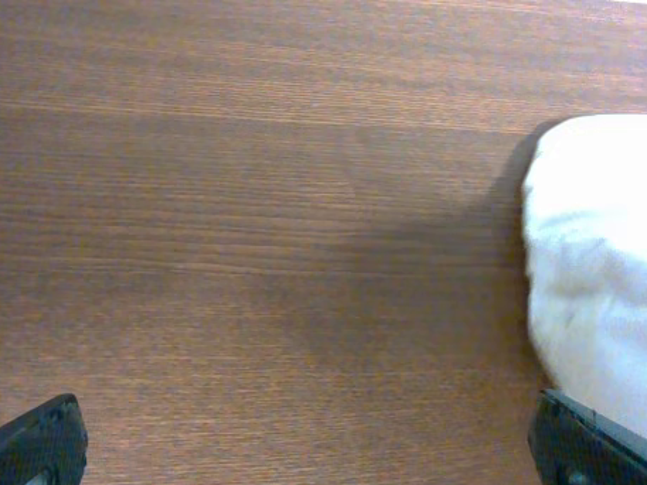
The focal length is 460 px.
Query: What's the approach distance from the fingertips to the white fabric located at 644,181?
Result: 0.218 meters.
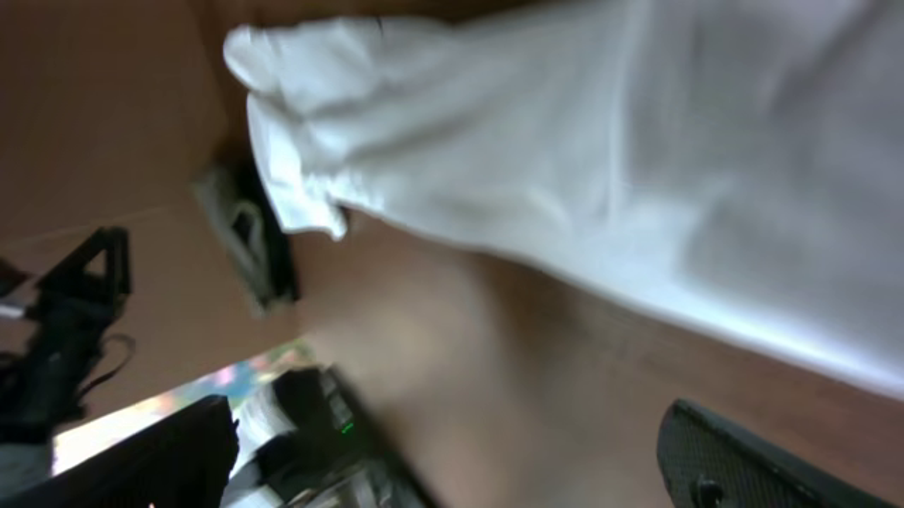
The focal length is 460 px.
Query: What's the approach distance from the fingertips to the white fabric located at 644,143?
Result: 0.085 meters.
